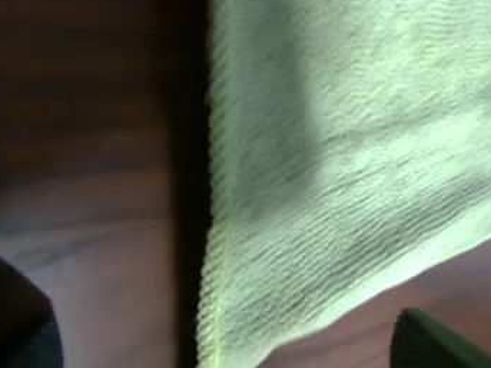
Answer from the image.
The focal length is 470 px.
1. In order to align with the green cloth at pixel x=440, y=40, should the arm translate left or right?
Right
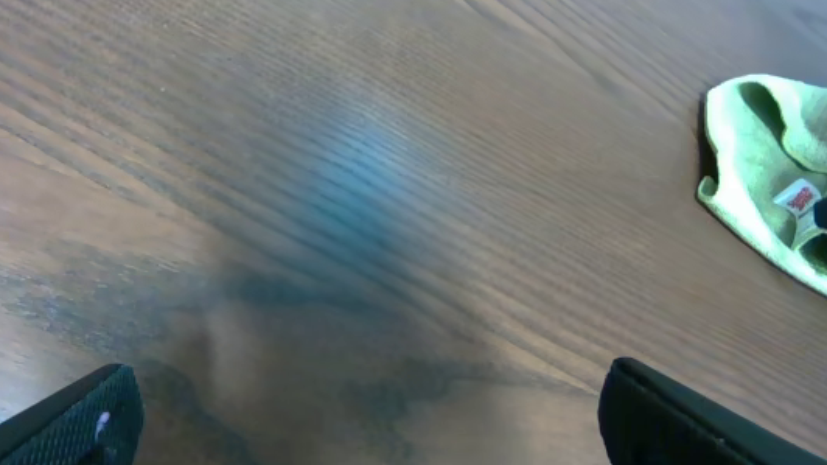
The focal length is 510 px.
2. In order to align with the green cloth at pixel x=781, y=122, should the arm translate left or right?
Right
